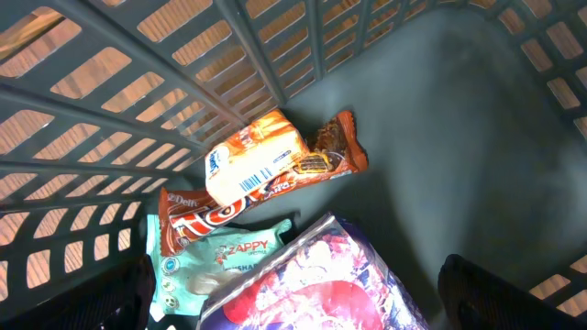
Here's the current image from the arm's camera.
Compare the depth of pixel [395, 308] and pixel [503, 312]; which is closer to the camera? Pixel [503, 312].
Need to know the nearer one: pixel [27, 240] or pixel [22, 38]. Pixel [22, 38].
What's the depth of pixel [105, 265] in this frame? 22.1 cm.
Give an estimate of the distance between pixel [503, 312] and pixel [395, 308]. 13.7 cm.
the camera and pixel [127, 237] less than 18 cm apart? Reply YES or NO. NO.
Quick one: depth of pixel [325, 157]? 23.2 cm.
